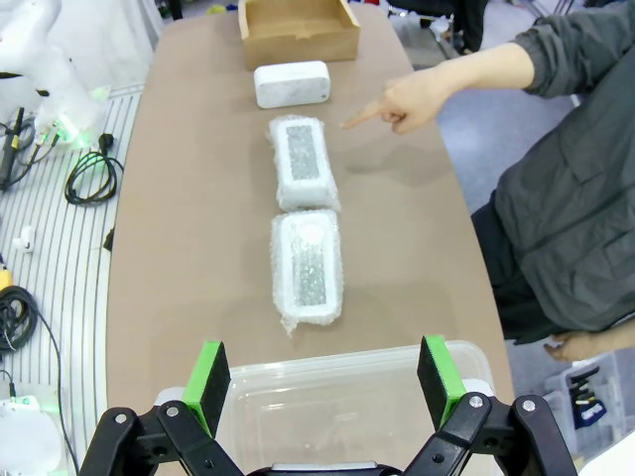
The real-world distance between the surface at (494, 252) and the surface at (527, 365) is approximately 979 mm.
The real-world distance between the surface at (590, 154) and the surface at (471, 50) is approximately 2198 mm.
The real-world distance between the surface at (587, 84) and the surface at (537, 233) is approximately 287 mm.
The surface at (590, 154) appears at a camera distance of 437 mm.
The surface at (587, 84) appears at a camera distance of 433 mm.
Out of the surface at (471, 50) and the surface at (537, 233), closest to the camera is the surface at (537, 233).
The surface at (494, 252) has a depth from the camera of 725 mm.
